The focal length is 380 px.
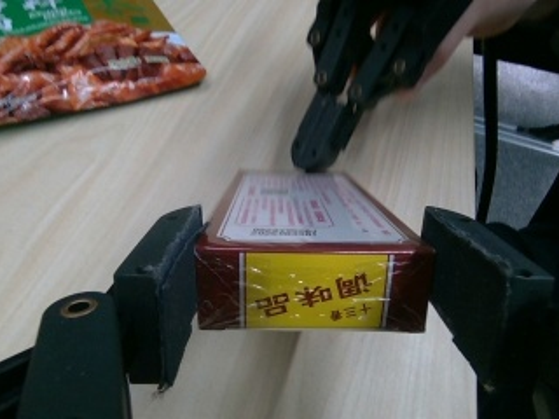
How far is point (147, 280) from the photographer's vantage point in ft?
0.212

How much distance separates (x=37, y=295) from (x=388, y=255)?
166mm

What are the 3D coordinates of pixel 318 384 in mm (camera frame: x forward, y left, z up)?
(162, -17, -76)

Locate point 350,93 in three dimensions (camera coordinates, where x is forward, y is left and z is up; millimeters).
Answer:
(187, -35, 58)

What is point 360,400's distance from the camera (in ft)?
0.526

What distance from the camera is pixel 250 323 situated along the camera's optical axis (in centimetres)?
8.5

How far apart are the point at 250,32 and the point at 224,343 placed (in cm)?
26.4

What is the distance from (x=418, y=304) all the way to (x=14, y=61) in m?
0.298

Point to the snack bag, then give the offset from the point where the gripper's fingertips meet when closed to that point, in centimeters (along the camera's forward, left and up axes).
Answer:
(67, 60), offset (14.9, 15.9, 11.1)

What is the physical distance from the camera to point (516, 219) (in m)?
1.021

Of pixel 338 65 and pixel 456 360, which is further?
pixel 338 65

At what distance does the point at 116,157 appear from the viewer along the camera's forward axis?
22.7 centimetres

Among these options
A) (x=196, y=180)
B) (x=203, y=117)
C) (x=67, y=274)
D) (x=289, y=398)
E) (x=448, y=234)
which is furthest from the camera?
(x=203, y=117)

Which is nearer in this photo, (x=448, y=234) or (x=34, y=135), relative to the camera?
(x=448, y=234)

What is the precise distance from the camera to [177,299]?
0.073m

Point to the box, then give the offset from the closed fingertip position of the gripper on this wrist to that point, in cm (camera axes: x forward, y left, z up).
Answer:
[311,243], offset (-2.8, 0.3, -0.1)

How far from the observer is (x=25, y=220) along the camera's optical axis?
0.640 ft

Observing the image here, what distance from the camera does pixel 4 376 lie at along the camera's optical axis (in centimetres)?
5.9

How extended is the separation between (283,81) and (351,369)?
0.686 feet
